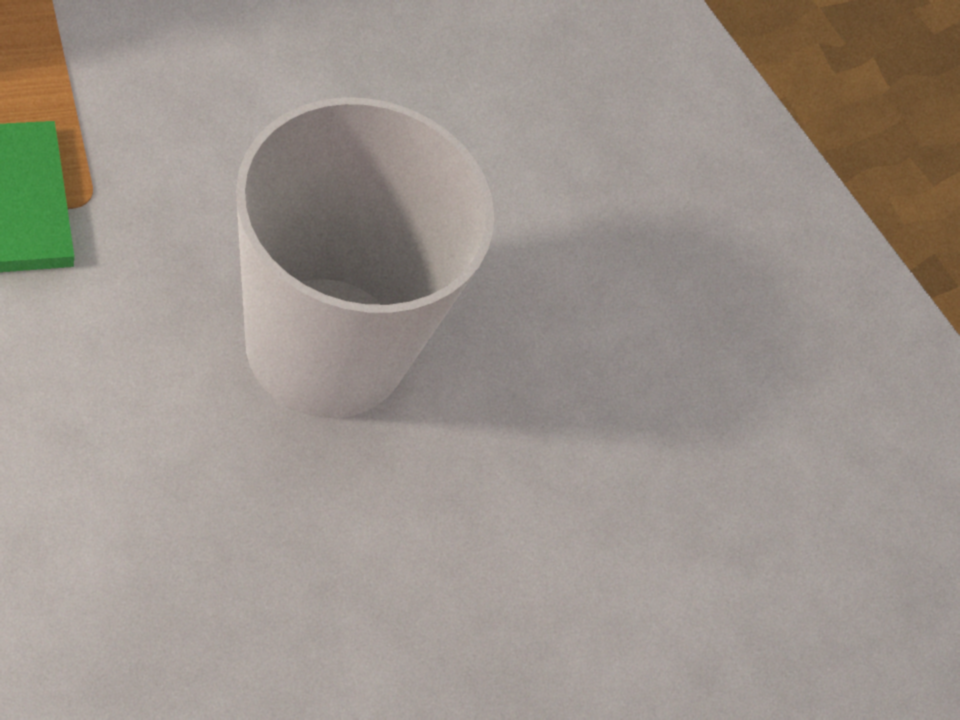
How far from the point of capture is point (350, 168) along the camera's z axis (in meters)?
0.699

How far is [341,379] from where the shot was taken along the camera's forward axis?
685mm

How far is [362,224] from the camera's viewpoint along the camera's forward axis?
72.2cm

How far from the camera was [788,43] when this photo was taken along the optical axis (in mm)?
1884

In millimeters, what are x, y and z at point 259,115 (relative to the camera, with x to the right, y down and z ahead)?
(-91, -100, 785)

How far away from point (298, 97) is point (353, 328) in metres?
0.183

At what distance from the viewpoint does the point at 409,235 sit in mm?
714

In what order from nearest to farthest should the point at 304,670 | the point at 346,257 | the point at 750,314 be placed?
1. the point at 304,670
2. the point at 346,257
3. the point at 750,314

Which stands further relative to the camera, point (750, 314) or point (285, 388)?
point (750, 314)

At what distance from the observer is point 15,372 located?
70.3 centimetres

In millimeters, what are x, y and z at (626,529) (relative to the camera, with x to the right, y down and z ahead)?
(55, 64, 723)

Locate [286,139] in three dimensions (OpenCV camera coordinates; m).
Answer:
(-0.068, -0.077, 0.671)

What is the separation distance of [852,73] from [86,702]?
1.392 metres

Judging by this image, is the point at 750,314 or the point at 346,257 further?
the point at 750,314

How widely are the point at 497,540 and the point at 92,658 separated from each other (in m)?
0.154

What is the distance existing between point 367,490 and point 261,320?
0.080 metres

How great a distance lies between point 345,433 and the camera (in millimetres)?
719

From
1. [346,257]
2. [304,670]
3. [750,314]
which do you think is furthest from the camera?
[750,314]

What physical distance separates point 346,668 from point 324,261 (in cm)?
16.2

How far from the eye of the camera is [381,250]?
72.8 centimetres

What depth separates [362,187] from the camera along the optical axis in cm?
70.7

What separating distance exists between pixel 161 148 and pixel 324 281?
8.9cm

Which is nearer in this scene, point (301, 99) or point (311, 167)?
point (311, 167)
